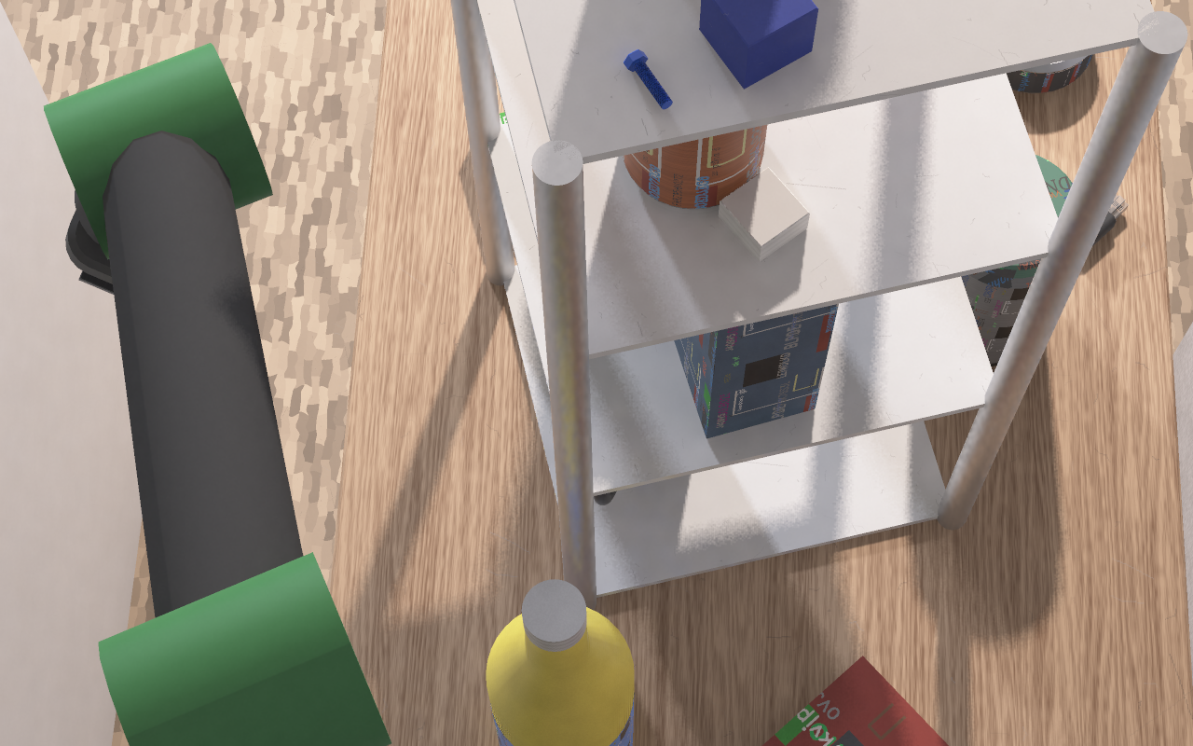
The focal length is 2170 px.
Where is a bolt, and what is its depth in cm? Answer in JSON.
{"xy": [647, 77], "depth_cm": 80.7}
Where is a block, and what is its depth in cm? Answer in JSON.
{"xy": [763, 214], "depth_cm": 98.0}
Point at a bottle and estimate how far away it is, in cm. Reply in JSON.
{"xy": [561, 674], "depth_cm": 105.1}
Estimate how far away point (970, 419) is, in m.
1.36
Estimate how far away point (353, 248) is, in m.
2.29
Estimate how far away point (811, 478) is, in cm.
134.2
